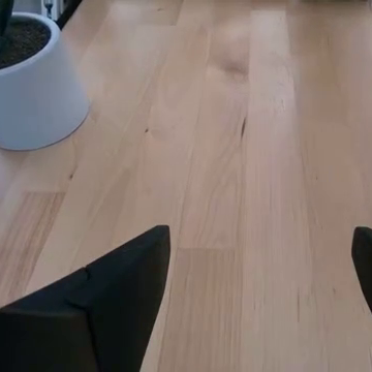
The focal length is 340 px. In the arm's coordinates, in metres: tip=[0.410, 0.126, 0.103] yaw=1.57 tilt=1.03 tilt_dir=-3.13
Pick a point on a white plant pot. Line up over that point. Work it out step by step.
White plant pot: at (9, 84)
Where the gripper would land: (254, 337)
Gap right in the image ≈ -0.175 m
Gap up in the image ≈ 0.155 m
Image right, in the arm's axes = (cos(yaw), sin(yaw)) = (cos(1.57), sin(1.57)) = (0.001, 1.000)
Image up, in the arm's axes = (-sin(yaw), cos(yaw)) = (-1.000, 0.001)
Move = gap right × image right + gap up × image up = -0.175 × (0.001, 1.000) + 0.155 × (-1.000, 0.001) = (-0.155, -0.175) m
Goal = tip + move = (0.410, 0.126) + (-0.155, -0.175) = (0.255, -0.049) m
Distance to move = √((-0.155)² + (-0.175)²) = 0.234 m
Lined up before moving (within 0.02 m)? 0.234 ≥ 0.02, so no
